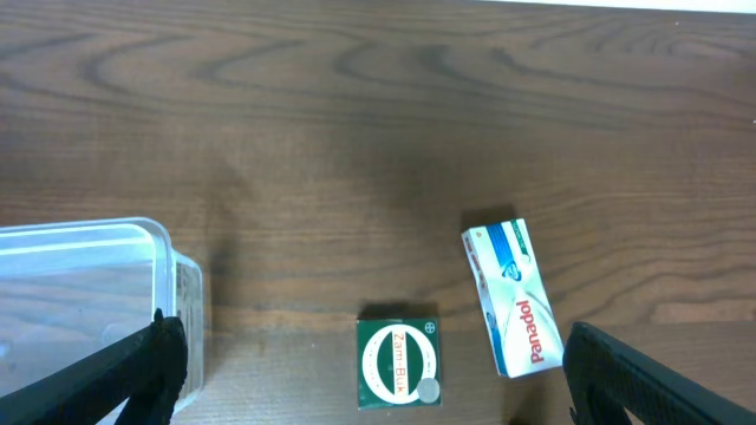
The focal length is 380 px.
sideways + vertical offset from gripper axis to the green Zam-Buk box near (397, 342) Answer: Right 0.016 metres and down 0.140 metres.
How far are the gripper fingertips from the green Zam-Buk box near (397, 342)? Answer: 0.206 metres.
